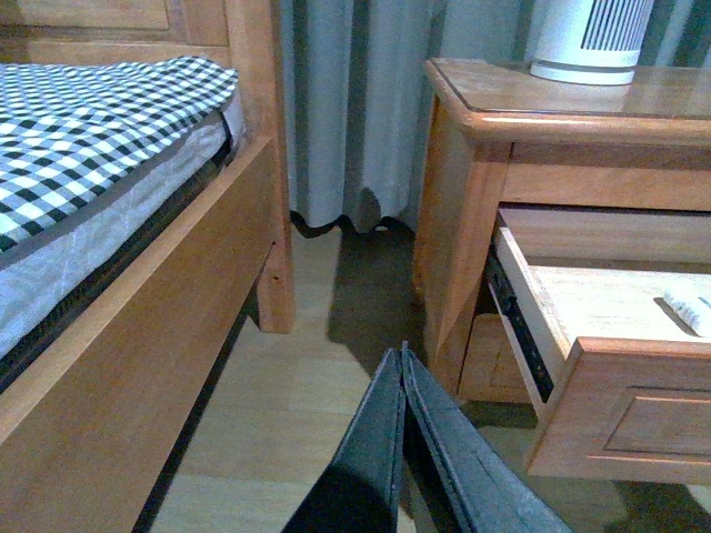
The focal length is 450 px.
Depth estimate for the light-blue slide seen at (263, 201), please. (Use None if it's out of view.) None
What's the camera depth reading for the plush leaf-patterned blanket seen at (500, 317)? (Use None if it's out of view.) None
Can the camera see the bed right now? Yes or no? Yes.
